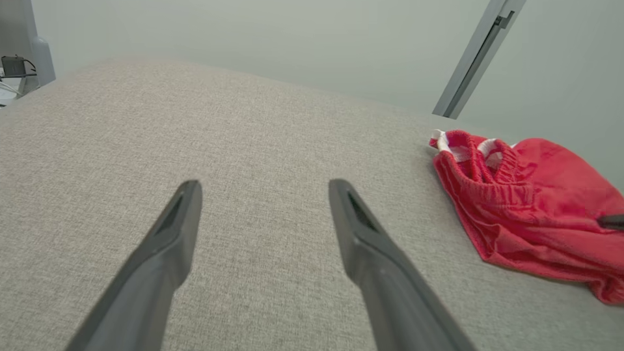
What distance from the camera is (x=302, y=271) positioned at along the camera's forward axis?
0.199 metres

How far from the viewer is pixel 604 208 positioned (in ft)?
0.943

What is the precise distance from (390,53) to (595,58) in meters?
0.427

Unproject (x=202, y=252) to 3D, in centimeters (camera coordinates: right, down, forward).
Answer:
(-6.7, 4.7, 19.1)

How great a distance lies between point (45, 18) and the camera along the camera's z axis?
0.620m

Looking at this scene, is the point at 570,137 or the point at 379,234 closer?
the point at 379,234

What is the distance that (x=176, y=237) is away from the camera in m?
0.075

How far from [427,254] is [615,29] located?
771 millimetres

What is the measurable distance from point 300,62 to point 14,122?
54.9cm

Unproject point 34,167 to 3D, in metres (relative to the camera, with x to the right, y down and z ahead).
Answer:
(-0.206, -0.006, 0.211)

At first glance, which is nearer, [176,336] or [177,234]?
[177,234]

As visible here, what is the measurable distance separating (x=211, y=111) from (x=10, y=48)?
1.596 metres

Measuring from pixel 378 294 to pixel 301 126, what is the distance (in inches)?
11.07

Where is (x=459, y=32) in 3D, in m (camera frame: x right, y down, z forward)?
(0.299, -0.293, 0.678)

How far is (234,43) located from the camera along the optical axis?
67.0 centimetres

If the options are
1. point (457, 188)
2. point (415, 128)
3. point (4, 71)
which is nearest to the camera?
point (457, 188)

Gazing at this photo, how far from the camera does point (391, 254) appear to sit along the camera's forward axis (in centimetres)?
7.7

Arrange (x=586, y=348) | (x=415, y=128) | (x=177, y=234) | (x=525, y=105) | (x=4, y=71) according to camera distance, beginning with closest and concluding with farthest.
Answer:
1. (x=177, y=234)
2. (x=586, y=348)
3. (x=415, y=128)
4. (x=525, y=105)
5. (x=4, y=71)

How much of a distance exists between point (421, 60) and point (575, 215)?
1.701 feet

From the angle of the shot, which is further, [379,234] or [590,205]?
[590,205]

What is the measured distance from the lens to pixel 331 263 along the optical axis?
0.209 metres

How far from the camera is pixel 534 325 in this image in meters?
0.213

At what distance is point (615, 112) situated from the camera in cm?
77.6
